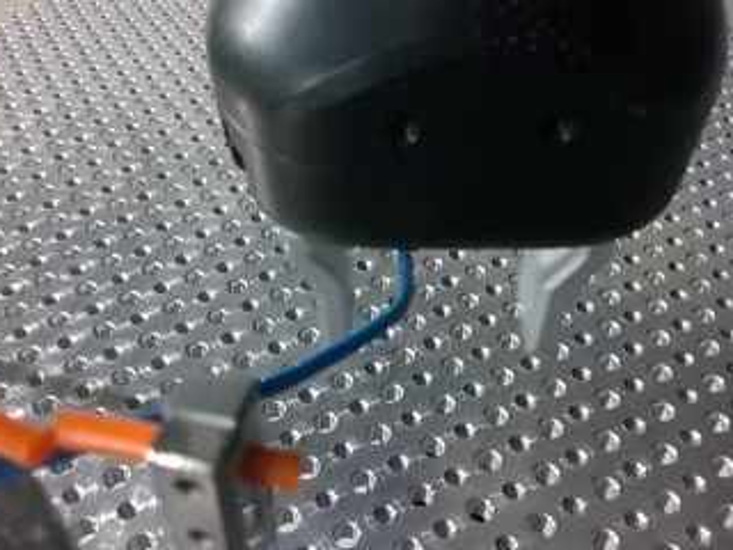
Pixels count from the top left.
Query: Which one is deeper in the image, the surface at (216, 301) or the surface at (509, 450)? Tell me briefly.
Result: That would be the surface at (216, 301).
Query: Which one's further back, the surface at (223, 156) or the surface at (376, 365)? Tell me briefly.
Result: The surface at (223, 156) is the farther one.
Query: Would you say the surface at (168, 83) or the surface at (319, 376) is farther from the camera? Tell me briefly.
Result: The more distant is the surface at (168, 83).
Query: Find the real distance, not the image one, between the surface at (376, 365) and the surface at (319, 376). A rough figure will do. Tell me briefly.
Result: The distance is about 24 mm.
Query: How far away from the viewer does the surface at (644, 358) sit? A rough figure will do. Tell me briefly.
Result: Around 282 mm.
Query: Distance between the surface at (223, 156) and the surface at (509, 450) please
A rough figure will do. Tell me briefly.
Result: Around 232 mm, point to point.
